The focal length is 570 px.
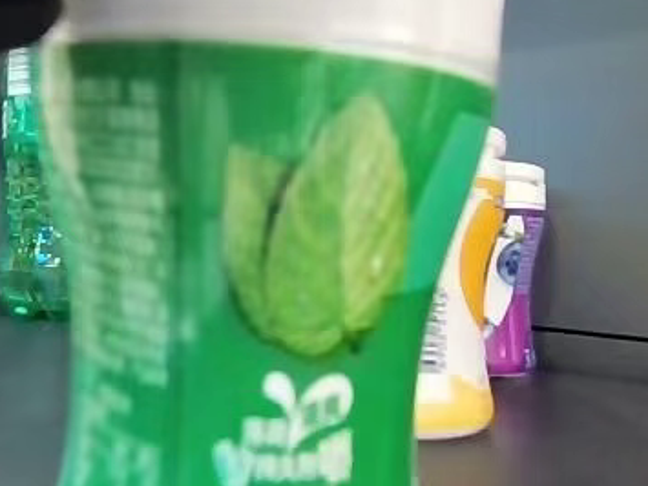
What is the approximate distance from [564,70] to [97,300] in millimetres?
290

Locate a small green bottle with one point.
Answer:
(269, 276)

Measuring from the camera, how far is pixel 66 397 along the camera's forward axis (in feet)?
0.560

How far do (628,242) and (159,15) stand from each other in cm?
28.1

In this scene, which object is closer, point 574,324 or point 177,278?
point 177,278

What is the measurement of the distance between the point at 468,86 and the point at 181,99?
0.099ft

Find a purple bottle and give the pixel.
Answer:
(517, 276)

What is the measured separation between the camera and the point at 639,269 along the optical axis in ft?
0.926

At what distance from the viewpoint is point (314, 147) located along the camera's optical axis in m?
0.054

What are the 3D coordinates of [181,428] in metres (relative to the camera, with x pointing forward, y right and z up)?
(0.058, -0.015, -0.019)

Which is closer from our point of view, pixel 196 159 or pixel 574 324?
pixel 196 159

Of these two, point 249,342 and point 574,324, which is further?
point 574,324

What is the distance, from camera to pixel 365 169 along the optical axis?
5.6cm

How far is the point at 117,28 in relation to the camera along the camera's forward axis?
5.1cm

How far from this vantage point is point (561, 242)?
0.976ft

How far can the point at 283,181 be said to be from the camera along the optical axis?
0.054 metres

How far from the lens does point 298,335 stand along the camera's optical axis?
58mm

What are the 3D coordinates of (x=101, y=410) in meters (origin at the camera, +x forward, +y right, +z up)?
(0.061, -0.024, -0.018)
